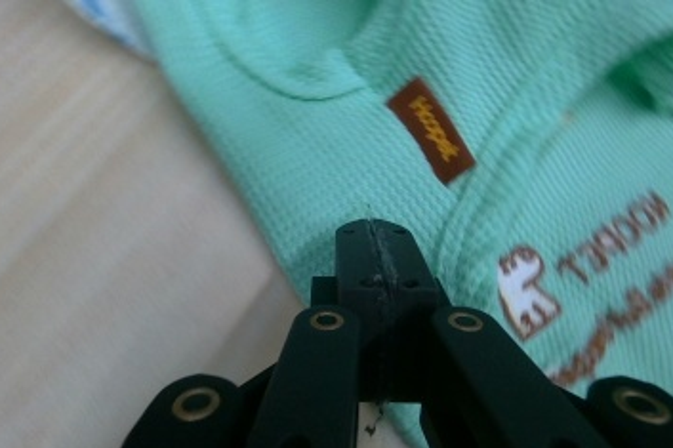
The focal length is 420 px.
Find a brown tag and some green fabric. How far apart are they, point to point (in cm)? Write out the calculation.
Brown tag: pixel (412, 103), depth ≈ 13.0 cm
Green fabric: pixel (595, 121), depth ≈ 13.9 cm
Offset across the image ≈ 6.4 cm
Depth offset = 13.9 - 13.0 = 0.9 cm
Straight-line distance = √(offset across the image² + depth offset²) = √(6.4² + 0.9²) = 6.5 cm
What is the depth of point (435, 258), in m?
0.10
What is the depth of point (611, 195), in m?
0.13
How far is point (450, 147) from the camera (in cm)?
12.8
